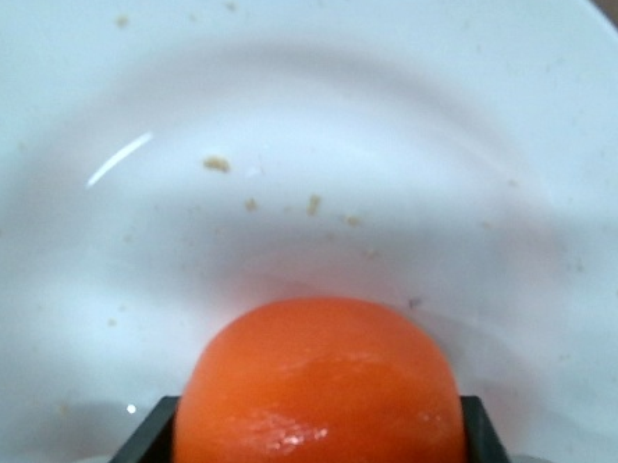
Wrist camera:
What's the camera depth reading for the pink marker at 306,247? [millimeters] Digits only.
no pink marker in view
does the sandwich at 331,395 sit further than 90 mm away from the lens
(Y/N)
not in this picture
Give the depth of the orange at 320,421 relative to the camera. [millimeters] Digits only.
115
